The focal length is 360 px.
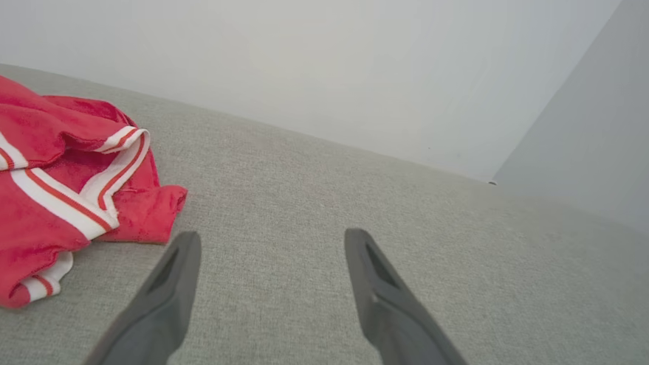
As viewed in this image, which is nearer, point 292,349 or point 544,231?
point 292,349

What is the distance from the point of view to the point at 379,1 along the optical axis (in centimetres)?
58.4

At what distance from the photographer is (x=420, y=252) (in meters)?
0.32

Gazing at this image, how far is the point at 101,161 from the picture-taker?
249 millimetres

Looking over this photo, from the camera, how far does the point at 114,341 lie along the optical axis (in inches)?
2.50

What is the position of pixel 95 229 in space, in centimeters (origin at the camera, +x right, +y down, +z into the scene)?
(-12.7, 2.6, 18.7)

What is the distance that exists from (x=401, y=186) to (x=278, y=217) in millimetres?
163

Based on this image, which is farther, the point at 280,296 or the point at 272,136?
the point at 272,136

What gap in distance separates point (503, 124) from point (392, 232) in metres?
0.54

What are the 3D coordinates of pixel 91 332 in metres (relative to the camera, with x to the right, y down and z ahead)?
(-0.120, 0.078, 0.173)

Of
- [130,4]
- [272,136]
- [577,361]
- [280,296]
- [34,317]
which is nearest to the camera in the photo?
[34,317]

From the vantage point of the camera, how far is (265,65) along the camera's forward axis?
606mm

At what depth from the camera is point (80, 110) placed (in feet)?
0.93

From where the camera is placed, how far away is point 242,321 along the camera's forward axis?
0.21 metres

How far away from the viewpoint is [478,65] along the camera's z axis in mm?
677

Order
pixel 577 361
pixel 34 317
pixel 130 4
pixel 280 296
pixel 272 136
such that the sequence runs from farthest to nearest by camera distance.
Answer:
pixel 130 4, pixel 272 136, pixel 577 361, pixel 280 296, pixel 34 317

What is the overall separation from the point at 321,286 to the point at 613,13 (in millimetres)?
733

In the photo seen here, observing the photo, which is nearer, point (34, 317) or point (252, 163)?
point (34, 317)

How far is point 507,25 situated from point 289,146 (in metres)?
0.48

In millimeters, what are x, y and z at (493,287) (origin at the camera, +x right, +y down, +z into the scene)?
(137, 86, 316)

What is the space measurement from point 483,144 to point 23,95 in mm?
763

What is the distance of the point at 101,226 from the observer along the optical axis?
0.623ft

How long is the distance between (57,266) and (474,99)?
709mm
